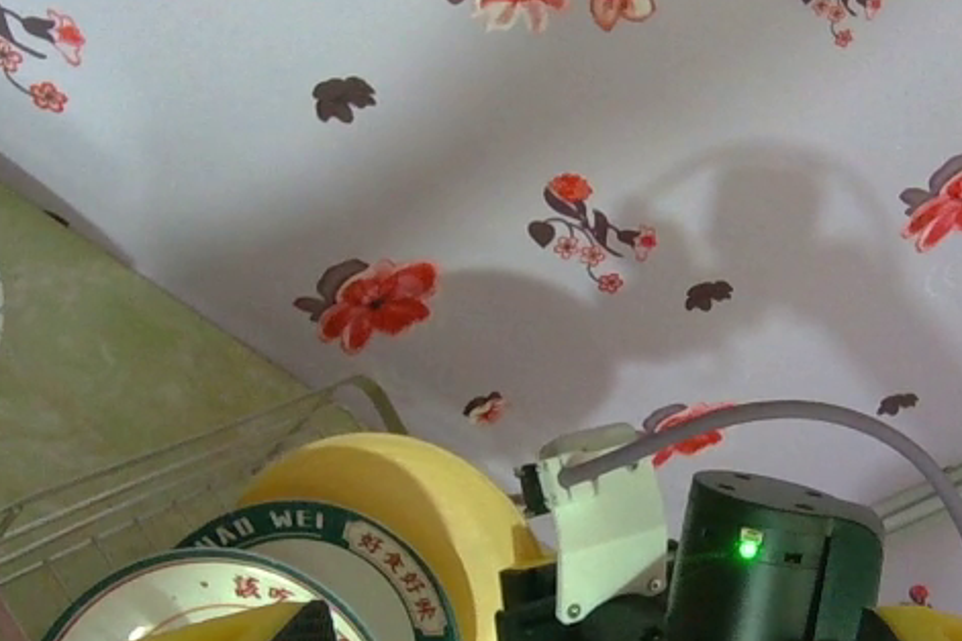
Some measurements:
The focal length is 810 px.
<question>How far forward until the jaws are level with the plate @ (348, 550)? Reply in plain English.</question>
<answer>The remaining forward travel before the fingers are even with the plate @ (348, 550) is 252 mm.</answer>
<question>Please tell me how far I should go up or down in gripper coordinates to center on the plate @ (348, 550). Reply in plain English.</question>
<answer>The up/down offset of the plate @ (348, 550) from the tool axis, in the tool frame, is 236 mm down.</answer>
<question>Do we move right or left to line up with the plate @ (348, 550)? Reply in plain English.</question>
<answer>To center on the plate @ (348, 550), the arm must translate left.</answer>
